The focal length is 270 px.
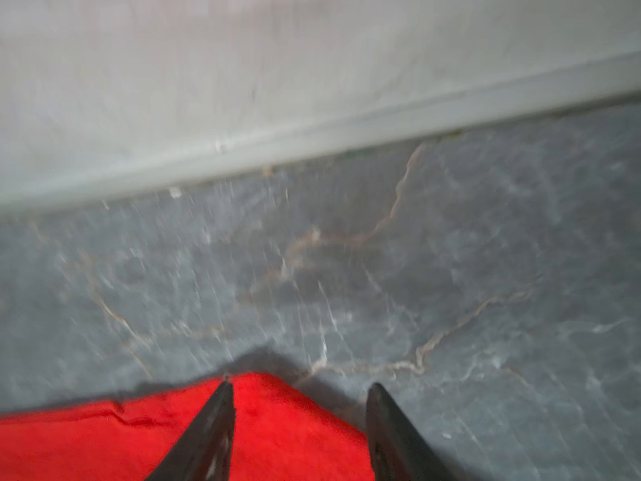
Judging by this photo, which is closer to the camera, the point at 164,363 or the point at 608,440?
the point at 608,440

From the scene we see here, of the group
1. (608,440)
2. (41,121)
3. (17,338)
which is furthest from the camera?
(17,338)

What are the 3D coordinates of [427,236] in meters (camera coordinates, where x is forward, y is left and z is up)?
(0.148, -0.056, 0.002)

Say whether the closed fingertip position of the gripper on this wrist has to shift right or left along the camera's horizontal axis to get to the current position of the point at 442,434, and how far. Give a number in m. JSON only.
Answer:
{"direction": "right", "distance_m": 0.064}

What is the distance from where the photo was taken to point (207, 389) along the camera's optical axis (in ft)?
0.505

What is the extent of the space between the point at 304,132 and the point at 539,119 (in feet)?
0.419

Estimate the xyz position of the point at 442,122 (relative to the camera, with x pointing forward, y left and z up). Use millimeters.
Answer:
(158, -68, 62)

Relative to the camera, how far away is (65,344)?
180 mm

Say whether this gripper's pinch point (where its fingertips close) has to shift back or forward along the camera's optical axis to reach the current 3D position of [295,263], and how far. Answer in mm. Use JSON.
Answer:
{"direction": "forward", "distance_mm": 65}

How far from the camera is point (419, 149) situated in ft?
0.517

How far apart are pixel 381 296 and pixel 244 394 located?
0.088 m

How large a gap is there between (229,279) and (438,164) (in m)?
0.137

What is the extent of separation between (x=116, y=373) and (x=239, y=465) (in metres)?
0.099

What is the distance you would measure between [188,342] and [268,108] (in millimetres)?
145

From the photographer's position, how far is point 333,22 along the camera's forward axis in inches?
4.72

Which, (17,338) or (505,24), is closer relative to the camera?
(505,24)

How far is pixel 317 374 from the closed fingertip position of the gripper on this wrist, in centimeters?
5.4

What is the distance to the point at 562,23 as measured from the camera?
0.131m

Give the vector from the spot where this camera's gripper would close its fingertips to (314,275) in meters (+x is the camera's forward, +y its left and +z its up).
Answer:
(0.061, -0.004, 0.032)

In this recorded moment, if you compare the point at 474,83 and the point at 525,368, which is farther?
the point at 474,83

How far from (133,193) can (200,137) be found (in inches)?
2.61

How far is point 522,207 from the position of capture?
0.142 metres

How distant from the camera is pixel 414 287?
0.473 ft

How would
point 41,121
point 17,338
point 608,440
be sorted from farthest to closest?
point 17,338
point 41,121
point 608,440

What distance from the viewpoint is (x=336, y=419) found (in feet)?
0.453

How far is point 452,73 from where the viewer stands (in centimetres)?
15.4

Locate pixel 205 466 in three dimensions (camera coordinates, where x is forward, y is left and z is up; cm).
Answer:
(6.5, 2.9, -5.2)
